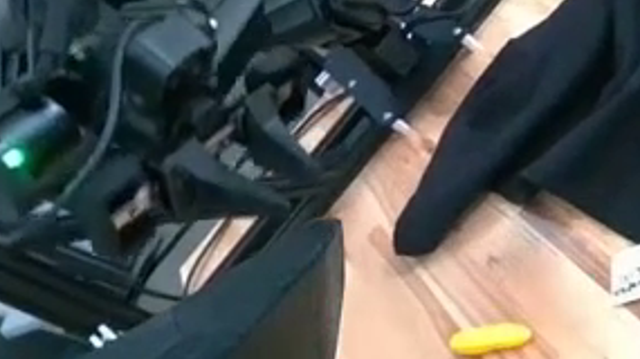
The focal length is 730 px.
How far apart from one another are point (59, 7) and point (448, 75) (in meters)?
0.355

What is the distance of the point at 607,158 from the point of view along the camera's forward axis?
1.514 ft

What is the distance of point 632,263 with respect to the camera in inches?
16.81

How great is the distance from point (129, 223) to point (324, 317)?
39.8cm

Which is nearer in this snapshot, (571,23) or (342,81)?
(571,23)

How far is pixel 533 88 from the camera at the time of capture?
0.552 metres

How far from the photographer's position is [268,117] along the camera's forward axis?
1.678 ft

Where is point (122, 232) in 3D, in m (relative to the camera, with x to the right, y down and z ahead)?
(-0.116, 0.031, 0.475)

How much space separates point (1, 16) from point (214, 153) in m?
0.171

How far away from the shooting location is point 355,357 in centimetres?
59.3

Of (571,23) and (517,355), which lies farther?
(571,23)

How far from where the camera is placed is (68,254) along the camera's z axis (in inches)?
29.34

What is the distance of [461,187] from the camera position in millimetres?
563

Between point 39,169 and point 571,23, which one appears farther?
point 571,23

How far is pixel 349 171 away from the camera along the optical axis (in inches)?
29.23

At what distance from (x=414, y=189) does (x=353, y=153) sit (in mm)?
105

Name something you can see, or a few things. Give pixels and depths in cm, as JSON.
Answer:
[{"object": "black cloth", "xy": [632, 79], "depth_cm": 45.6}]

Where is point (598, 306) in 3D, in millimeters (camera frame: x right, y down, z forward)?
(173, 80, 436)
